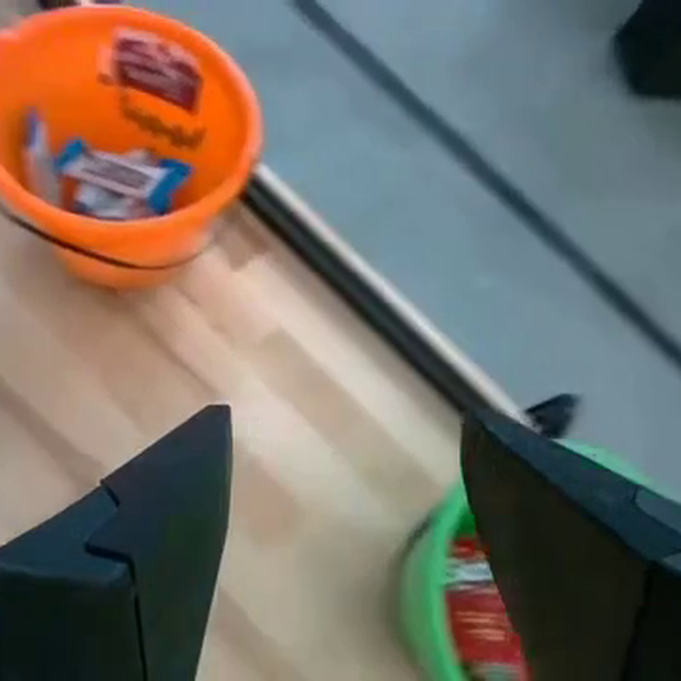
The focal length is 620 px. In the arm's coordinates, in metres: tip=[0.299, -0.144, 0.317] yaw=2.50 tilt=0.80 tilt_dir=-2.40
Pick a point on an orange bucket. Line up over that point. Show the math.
Orange bucket: pixel (176, 110)
Going straight down, the gripper lands at: (221, 565)
Offset right in the image ≈ -0.058 m
Offset up in the image ≈ 0.303 m
Image right, in the arm's axes = (cos(yaw), sin(yaw)) = (cos(2.50), sin(2.50)) = (-0.801, 0.598)
Image up, in the arm's axes = (-sin(yaw), cos(yaw)) = (-0.598, -0.801)
Move = offset right × image right + offset up × image up = -0.058 × (-0.801, 0.598) + 0.303 × (-0.598, -0.801) = (-0.135, -0.277) m
Goal = tip + move = (0.299, -0.144) + (-0.135, -0.277) = (0.164, -0.421) m
Length of the move = √((-0.135)² + (-0.277)²) = 0.308 m
Lined up before moving (within 0.02 m)? 0.308 ≥ 0.02, so no
